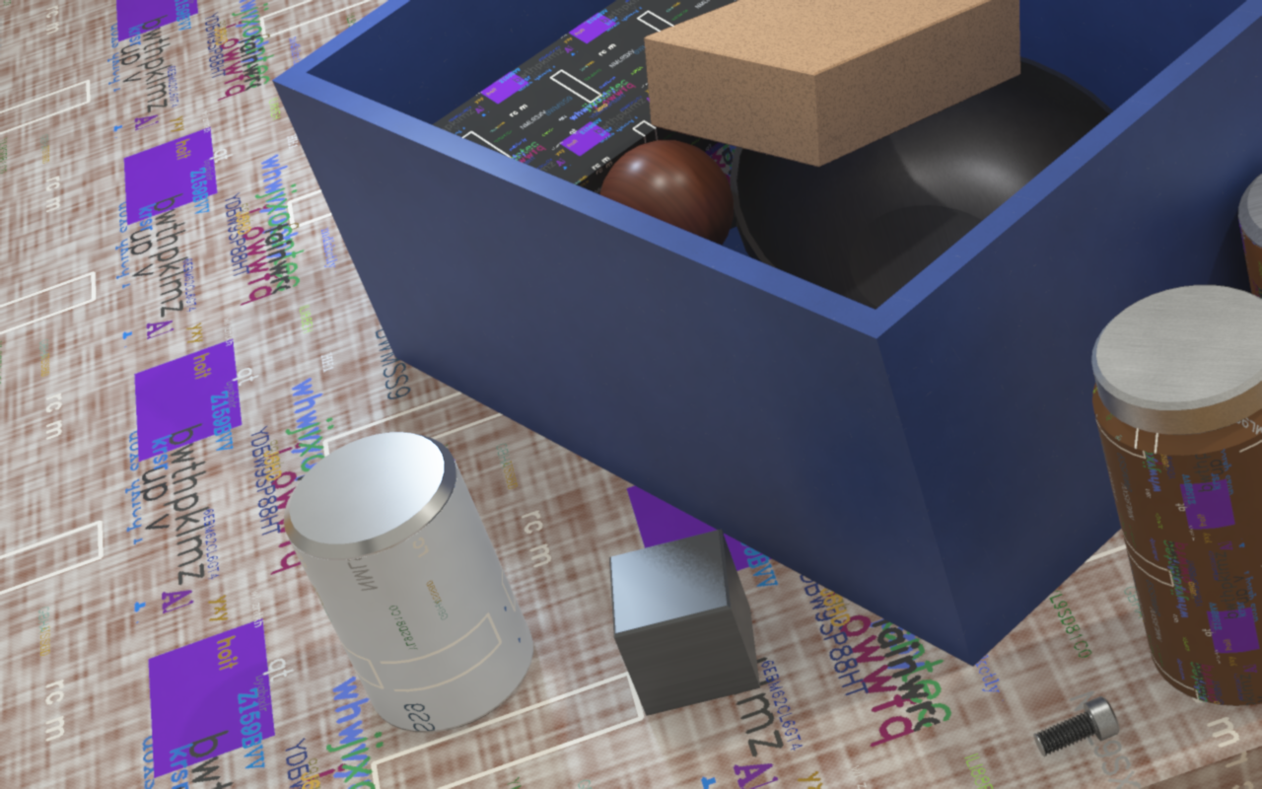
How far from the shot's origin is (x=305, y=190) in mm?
1445

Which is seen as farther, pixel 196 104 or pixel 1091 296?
pixel 196 104

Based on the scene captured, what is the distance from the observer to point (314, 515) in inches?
40.40

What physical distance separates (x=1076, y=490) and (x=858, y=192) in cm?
24.7

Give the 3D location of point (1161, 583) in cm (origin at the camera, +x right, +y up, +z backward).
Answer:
(19.2, -6.8, -92.4)

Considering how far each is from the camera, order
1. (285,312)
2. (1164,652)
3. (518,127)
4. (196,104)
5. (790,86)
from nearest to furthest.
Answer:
(1164,652) < (790,86) < (518,127) < (285,312) < (196,104)

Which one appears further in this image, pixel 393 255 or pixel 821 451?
pixel 393 255

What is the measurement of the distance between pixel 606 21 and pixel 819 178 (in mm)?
130

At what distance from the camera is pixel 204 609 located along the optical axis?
1.180m

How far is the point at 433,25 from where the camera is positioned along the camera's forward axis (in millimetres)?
1226

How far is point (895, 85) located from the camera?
1.088m

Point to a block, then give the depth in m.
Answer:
(683, 622), 1.010 m

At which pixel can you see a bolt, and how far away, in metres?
(1080, 727), 0.956 metres

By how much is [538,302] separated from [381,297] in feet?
0.536

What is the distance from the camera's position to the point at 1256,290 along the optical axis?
39.93 inches

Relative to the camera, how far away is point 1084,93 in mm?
1184

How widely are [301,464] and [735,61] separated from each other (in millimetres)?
317

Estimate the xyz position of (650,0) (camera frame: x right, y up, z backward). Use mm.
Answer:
(9, 192, -1241)

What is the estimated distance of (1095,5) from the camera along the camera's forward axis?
1.178 m
